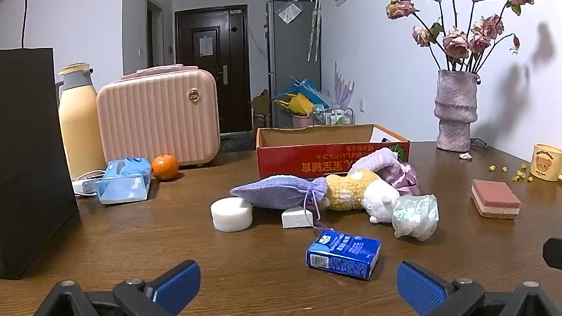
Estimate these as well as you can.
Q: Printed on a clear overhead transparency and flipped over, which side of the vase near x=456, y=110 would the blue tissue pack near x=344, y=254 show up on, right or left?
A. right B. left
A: A
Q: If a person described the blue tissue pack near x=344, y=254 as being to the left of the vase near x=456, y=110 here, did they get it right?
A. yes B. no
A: A
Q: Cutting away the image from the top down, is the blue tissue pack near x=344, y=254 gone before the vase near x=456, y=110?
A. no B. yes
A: A
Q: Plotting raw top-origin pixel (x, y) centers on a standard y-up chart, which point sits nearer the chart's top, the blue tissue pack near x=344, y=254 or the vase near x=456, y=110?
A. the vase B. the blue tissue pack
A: B
